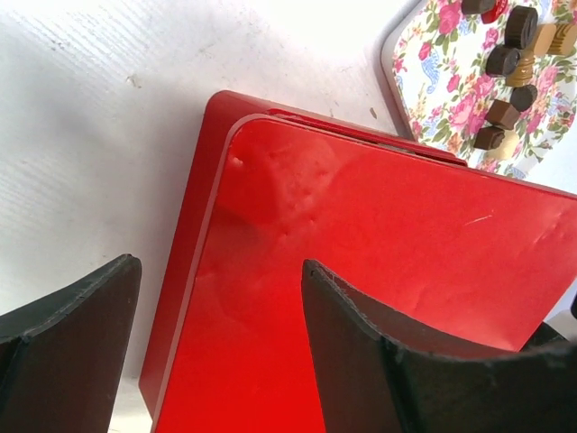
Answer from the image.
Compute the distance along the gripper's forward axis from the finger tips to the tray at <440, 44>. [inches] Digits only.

8.8

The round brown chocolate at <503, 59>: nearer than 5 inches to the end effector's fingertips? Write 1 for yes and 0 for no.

0

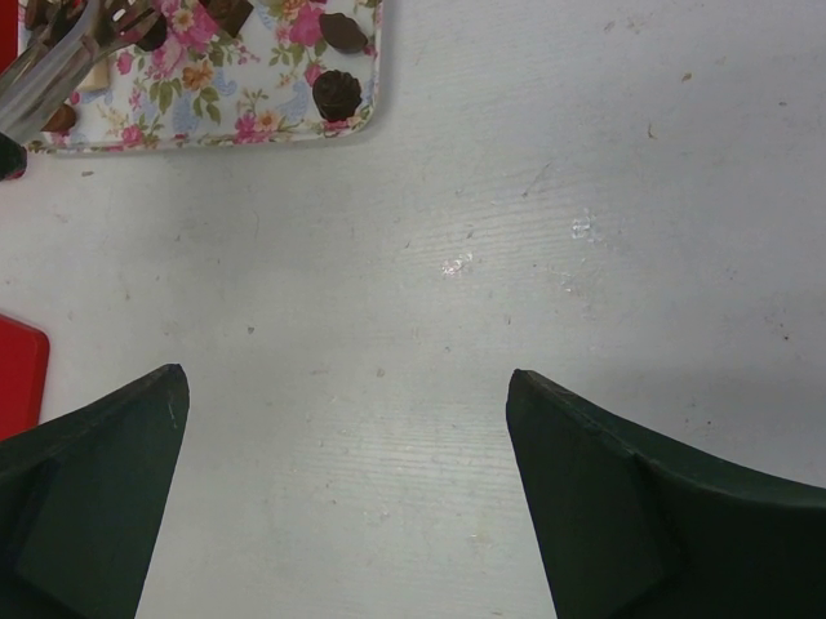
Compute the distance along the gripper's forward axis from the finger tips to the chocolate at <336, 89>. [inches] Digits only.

8.9

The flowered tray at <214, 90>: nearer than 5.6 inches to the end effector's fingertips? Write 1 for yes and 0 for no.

0

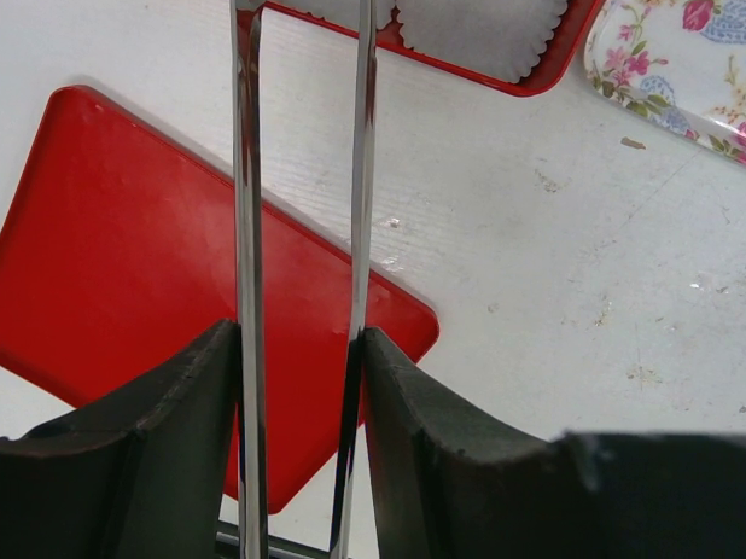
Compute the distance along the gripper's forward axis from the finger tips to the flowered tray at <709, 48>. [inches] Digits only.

5.8

